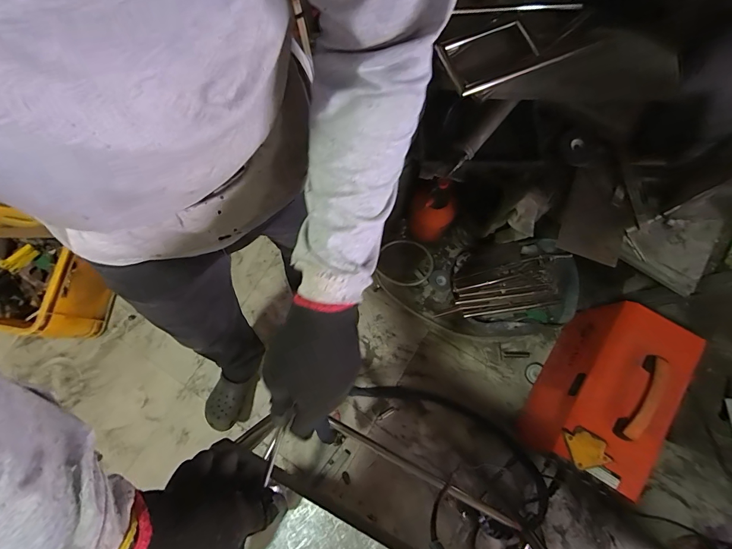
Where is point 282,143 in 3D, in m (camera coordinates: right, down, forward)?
(-0.088, -0.139, 0.390)

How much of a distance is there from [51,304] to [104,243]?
954 millimetres

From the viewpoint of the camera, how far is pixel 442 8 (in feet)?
0.826

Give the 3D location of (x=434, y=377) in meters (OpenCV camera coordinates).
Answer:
(0.239, 0.362, 1.294)

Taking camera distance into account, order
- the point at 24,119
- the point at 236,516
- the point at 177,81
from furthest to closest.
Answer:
the point at 236,516
the point at 177,81
the point at 24,119

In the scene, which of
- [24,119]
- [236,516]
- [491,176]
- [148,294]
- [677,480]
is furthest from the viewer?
[677,480]

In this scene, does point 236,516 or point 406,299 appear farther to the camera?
point 406,299

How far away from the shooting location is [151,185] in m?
0.273

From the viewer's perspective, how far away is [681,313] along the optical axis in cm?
127.6

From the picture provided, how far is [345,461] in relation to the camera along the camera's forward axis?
1191 mm

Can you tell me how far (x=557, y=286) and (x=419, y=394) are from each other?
573 mm

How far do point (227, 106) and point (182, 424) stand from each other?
4.178 ft

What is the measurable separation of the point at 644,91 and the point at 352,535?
3.035ft

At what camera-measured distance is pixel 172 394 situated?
4.208 feet

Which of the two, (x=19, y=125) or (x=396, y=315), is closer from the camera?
(x=19, y=125)

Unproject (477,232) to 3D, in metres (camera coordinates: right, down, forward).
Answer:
(0.338, -0.128, 1.111)

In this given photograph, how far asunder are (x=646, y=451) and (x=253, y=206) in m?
0.993

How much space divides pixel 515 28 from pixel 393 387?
105.1 centimetres

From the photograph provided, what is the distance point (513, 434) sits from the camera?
3.716ft

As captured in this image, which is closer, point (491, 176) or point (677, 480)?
point (491, 176)

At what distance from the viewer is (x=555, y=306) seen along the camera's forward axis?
3.801ft

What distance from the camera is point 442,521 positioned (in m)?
1.170

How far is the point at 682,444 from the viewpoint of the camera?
115.5 centimetres
